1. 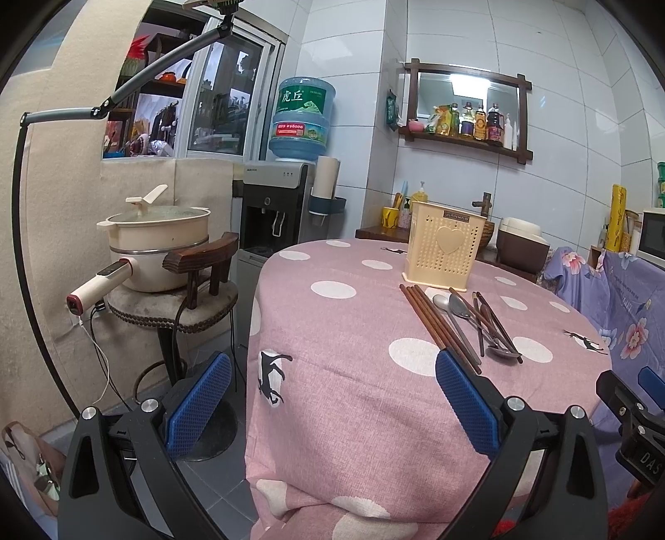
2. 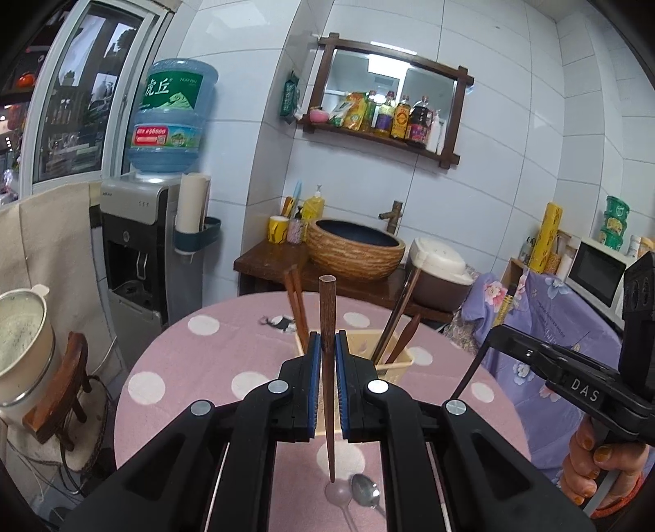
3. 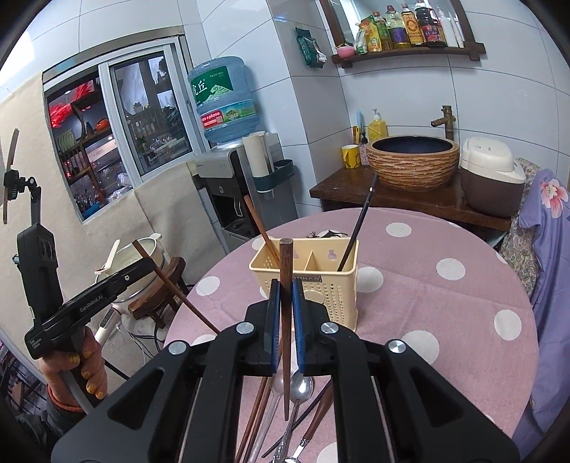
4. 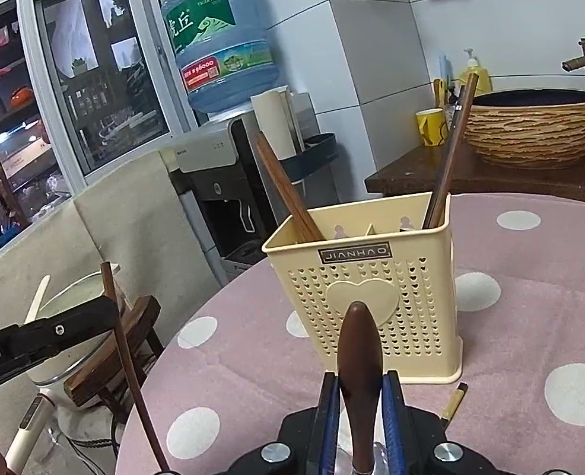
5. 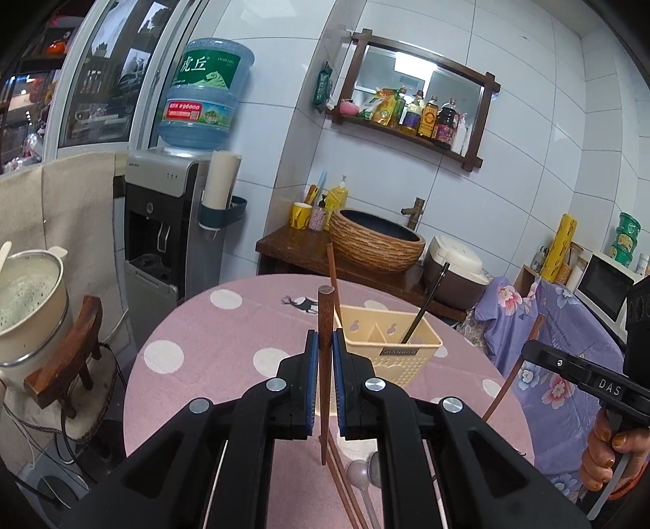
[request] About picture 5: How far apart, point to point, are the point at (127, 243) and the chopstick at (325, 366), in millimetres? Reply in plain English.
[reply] It comes to 937 mm.
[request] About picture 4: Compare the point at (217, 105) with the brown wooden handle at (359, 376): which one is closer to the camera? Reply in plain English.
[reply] Looks like the brown wooden handle at (359, 376).
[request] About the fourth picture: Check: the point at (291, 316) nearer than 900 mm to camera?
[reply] Yes
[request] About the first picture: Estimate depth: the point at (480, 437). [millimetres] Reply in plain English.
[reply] Its depth is about 61 mm.
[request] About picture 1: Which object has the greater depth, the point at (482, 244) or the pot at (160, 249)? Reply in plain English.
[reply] The point at (482, 244) sits farther back.
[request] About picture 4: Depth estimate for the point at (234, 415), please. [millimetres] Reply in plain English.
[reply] 341 mm or so.
